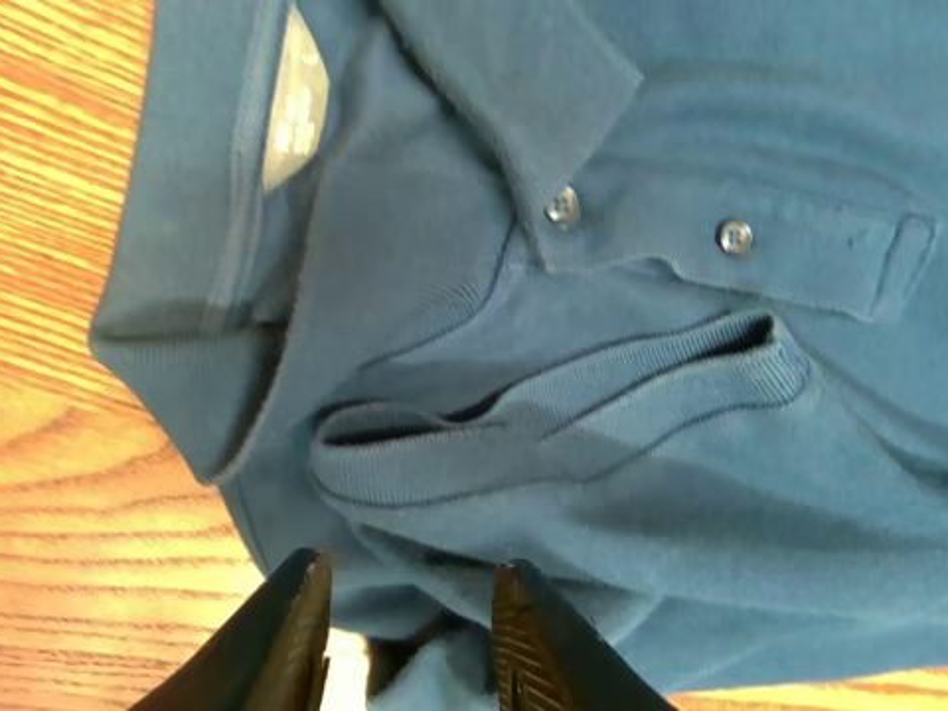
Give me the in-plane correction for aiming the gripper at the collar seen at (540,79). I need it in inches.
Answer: Right 1.4 inches and up 2.5 inches.
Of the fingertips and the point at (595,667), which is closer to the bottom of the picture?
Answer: The point at (595,667).
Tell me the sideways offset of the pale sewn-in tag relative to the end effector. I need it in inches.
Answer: Left 1.3 inches.
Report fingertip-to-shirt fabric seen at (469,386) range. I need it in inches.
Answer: 4.3 inches.
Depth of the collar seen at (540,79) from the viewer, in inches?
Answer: 7.0 inches.
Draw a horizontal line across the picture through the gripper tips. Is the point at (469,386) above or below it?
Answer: Above.
